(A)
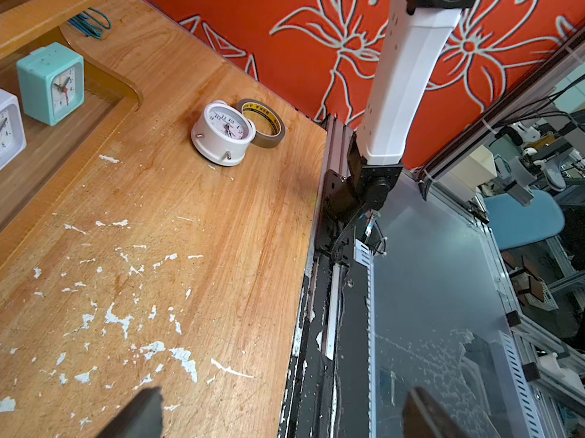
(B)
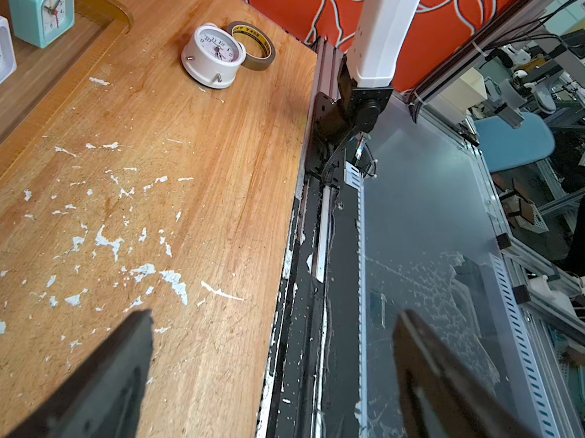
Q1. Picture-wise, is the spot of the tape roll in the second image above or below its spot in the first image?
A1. above

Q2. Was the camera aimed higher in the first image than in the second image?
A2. yes

